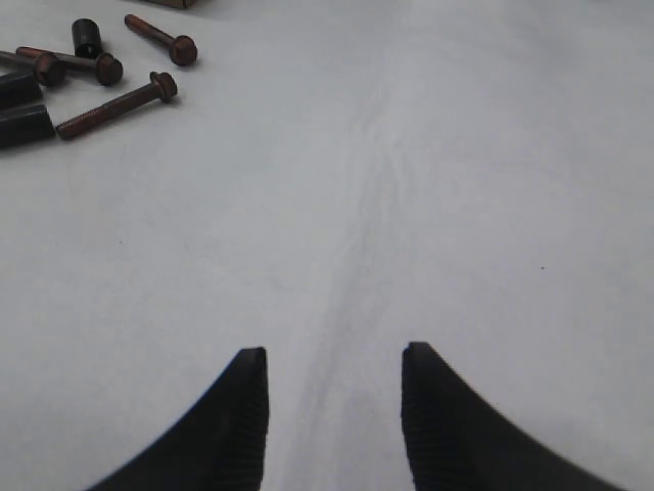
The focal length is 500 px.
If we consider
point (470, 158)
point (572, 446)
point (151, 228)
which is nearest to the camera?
point (572, 446)

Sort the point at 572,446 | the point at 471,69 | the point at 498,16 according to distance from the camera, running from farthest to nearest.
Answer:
the point at 498,16, the point at 471,69, the point at 572,446

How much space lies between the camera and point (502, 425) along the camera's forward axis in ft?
0.27

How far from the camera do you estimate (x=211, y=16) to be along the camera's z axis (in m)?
0.39

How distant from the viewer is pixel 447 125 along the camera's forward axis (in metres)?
0.34

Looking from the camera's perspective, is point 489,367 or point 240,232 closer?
point 489,367

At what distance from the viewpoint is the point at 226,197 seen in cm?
27.6

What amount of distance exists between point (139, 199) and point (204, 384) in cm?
11.1

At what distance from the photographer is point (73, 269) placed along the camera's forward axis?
0.24 metres

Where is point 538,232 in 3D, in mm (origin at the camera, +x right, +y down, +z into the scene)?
(115, 5, 284)

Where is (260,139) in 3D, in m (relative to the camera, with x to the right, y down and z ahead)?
(-0.046, -0.052, 0.310)

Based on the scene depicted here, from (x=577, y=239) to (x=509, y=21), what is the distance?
9.51 inches

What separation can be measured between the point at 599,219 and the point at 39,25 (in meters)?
0.40

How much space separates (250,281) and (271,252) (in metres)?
0.02

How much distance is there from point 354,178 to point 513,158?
0.354 ft

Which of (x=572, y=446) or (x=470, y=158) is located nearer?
(x=572, y=446)

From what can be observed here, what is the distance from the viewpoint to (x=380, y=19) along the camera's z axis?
41.9 cm

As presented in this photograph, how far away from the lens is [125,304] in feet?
0.75

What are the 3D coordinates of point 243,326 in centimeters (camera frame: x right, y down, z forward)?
(-4.1, 4.7, 22.7)

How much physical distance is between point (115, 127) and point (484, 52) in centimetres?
28.1

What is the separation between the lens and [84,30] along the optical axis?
340 mm

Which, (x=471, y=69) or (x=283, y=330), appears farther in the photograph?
(x=471, y=69)

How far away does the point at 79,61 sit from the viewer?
1.077ft
